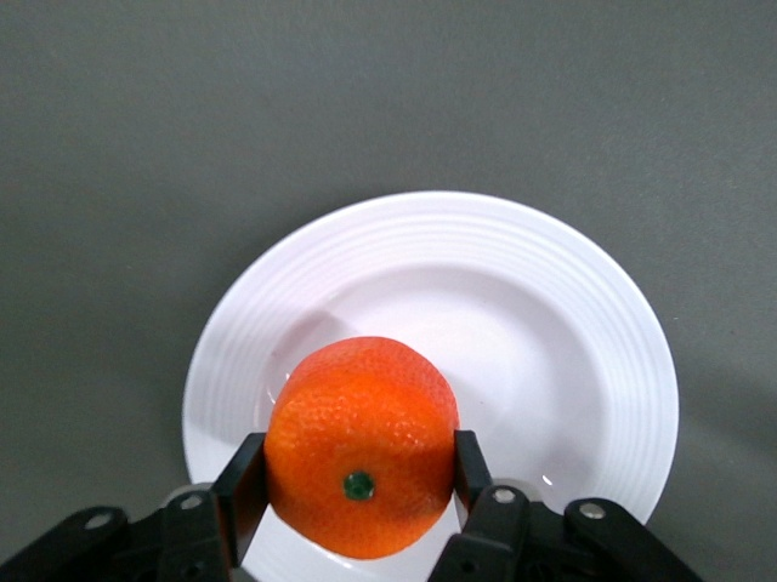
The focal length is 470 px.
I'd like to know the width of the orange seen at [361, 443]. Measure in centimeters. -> approximately 5.7 cm
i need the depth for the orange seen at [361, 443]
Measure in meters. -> approximately 0.134 m
